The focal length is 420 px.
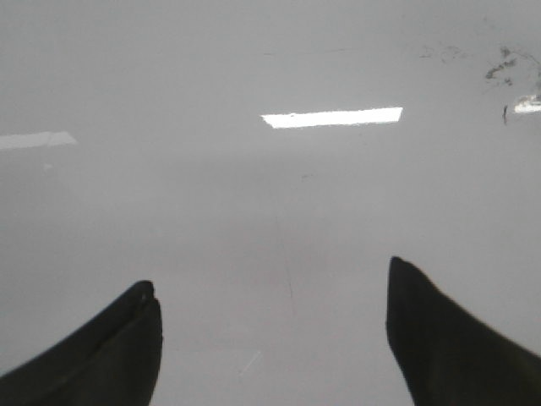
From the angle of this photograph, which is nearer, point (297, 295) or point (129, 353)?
point (129, 353)

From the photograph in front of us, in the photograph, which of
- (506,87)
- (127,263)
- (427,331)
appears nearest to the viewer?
(427,331)

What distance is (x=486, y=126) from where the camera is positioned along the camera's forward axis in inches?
12.87

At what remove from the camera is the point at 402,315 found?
10.5 centimetres

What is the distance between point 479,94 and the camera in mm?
325

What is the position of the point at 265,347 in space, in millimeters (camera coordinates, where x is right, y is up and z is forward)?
(-2, -128, 349)

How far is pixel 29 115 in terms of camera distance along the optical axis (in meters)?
0.36

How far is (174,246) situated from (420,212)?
0.20 meters

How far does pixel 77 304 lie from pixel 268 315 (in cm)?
16.8

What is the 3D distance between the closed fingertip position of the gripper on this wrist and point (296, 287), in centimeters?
23.4

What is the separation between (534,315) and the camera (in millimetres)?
331

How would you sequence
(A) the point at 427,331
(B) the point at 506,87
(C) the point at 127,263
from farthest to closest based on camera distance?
(C) the point at 127,263
(B) the point at 506,87
(A) the point at 427,331

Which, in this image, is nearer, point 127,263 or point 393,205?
point 393,205

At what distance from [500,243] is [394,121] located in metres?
0.13

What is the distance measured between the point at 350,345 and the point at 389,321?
0.810 feet

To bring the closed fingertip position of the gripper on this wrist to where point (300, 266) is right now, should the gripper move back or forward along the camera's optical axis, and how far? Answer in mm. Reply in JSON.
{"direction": "forward", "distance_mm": 228}

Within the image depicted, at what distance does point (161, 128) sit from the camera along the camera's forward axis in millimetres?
351

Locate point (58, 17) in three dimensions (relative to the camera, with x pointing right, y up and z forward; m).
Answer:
(-0.176, 0.148, 0.354)

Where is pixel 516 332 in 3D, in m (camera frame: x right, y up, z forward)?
(0.198, -0.111, 0.333)

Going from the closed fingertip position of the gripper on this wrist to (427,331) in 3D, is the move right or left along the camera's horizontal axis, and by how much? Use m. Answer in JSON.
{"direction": "right", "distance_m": 0.032}

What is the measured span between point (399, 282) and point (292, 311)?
25.0 centimetres

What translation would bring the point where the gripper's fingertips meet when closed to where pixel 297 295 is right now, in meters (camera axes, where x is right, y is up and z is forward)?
(0.022, -0.053, 0.228)

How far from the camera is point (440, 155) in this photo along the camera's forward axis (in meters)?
0.33

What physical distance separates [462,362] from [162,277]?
309 mm

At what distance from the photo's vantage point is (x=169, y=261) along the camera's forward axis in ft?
1.17

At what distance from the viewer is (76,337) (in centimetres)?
8.4

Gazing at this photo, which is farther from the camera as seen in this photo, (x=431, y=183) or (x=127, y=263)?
(x=127, y=263)
